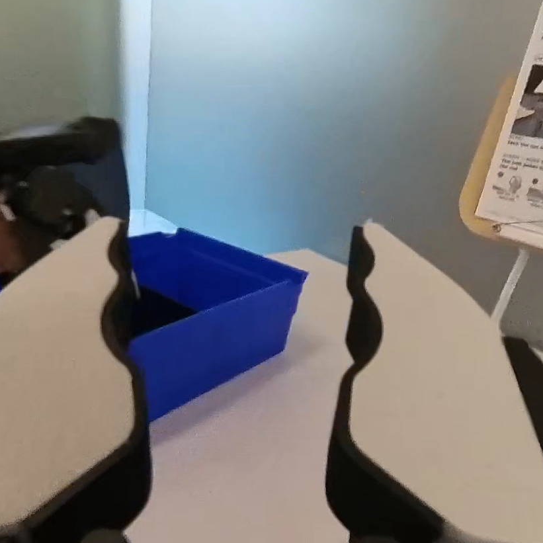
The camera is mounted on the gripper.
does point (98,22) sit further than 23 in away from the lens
Yes

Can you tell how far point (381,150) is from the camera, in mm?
888 mm

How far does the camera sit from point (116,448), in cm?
6.9 cm

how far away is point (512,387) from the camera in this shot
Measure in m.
0.081 m

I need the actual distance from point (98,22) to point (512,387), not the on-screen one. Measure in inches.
60.8 in

